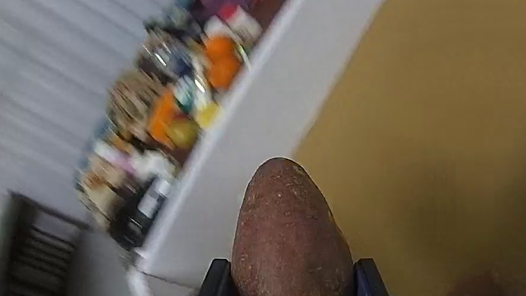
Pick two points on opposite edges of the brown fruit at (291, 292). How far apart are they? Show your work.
Real span ≈ 3.5 cm
Edges: (235, 292), (353, 292)
Span in the image = 353 - 235 = 118 px
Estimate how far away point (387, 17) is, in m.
0.38
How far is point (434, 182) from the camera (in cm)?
26.5
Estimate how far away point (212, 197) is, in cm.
33.4
